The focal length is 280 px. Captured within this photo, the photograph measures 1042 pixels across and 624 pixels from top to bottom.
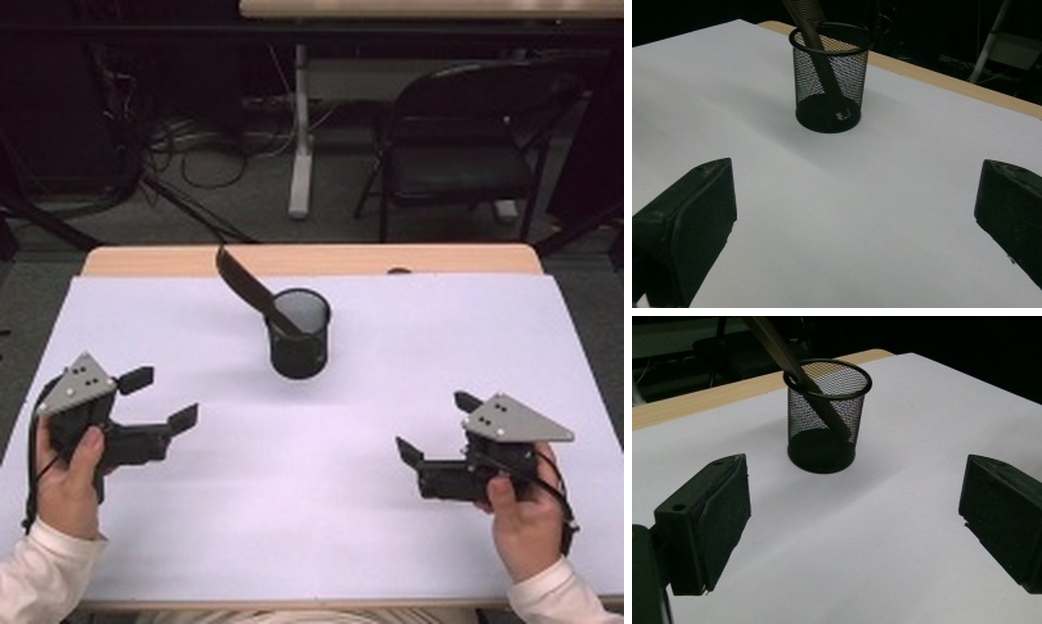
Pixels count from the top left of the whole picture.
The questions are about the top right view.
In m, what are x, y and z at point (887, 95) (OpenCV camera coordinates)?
(0.072, -0.083, 0.399)

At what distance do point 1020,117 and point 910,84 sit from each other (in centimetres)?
15.4

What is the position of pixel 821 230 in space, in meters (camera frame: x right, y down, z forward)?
(-0.013, 0.063, 0.229)

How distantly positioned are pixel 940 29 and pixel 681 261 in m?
1.756

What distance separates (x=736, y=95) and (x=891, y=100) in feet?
0.701

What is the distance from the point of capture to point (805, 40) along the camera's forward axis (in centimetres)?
30.1

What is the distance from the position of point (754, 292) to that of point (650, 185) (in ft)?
0.485

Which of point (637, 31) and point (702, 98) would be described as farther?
point (637, 31)

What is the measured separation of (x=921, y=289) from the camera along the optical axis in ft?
0.650

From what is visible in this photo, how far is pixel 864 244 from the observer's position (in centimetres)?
22.1

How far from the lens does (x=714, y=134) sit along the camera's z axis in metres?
0.313

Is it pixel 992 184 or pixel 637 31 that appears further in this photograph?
pixel 637 31

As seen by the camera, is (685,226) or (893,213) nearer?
(685,226)

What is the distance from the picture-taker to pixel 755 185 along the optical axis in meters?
0.261

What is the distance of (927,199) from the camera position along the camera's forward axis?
0.259 metres

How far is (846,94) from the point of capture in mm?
300

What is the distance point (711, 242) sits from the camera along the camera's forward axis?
0.239ft

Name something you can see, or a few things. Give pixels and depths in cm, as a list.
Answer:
- cup [831,77]: 28.1 cm
